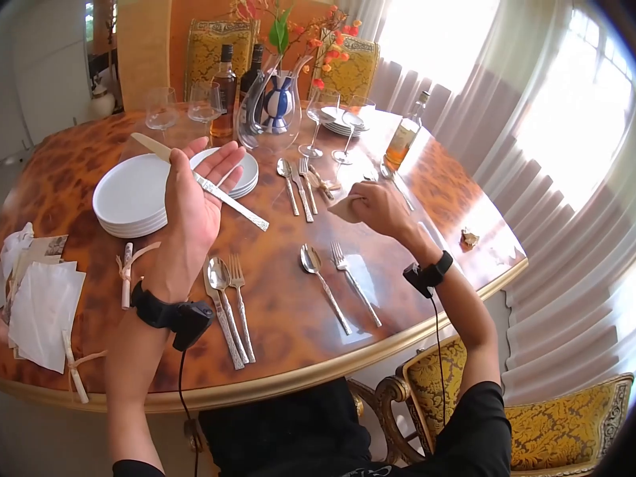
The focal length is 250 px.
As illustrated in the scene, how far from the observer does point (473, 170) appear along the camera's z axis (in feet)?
7.36

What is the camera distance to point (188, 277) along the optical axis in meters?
0.24

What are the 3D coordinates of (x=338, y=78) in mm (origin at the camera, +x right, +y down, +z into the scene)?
(160, -1070, 1392)

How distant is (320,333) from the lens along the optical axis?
1.328 feet

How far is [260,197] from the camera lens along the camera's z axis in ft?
1.87

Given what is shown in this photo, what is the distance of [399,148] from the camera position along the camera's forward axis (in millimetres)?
795

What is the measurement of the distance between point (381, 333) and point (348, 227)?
254 millimetres

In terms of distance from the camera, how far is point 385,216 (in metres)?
0.39

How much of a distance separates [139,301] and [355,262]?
0.41m

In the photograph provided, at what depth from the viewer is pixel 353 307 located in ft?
1.48

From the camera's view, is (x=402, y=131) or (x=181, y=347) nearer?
(x=181, y=347)

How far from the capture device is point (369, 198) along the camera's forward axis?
40.1 centimetres

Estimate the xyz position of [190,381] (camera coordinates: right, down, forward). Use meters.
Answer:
(-0.189, 0.219, 0.289)

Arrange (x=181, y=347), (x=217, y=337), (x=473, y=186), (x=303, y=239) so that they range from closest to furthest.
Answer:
1. (x=181, y=347)
2. (x=217, y=337)
3. (x=303, y=239)
4. (x=473, y=186)

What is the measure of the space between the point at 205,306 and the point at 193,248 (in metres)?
0.07

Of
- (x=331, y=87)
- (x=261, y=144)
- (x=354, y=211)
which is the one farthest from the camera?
(x=331, y=87)

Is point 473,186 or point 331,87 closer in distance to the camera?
point 473,186

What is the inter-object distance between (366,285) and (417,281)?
0.11 metres

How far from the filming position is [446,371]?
677mm

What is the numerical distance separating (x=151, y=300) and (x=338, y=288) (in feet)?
1.10

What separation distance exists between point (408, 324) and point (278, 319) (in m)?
0.27

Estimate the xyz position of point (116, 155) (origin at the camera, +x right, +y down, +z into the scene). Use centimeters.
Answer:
(-60.3, -25.9, 52.2)
